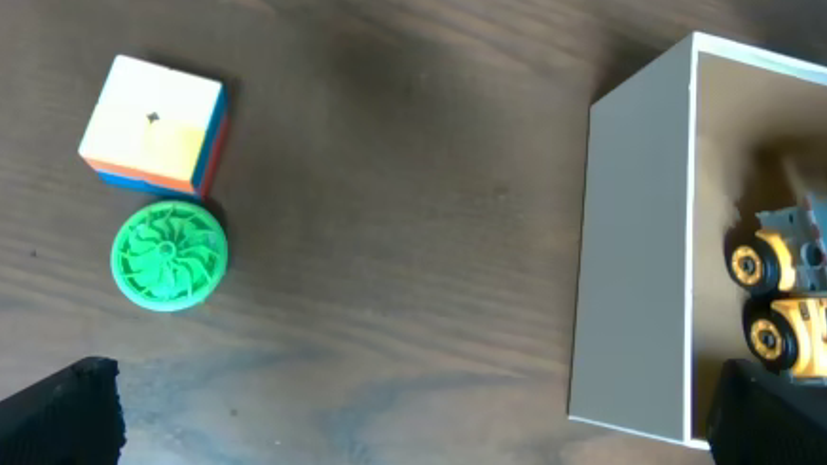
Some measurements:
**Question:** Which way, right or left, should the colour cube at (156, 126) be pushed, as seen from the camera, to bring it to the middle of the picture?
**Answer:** right

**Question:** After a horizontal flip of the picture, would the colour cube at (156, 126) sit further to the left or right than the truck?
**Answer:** right

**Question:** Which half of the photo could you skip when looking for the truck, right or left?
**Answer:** left

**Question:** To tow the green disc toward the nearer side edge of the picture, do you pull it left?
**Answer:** yes

